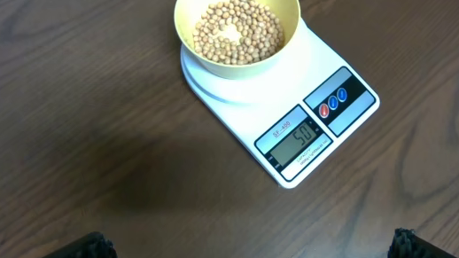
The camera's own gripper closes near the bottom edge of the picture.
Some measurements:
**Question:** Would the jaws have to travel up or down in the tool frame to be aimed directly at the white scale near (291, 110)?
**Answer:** It's down.

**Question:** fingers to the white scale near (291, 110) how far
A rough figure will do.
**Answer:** 23 centimeters away.

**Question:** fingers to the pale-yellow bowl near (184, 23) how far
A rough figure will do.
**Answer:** 25 centimeters away.

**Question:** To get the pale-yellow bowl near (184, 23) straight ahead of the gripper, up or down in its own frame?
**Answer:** Shift up.

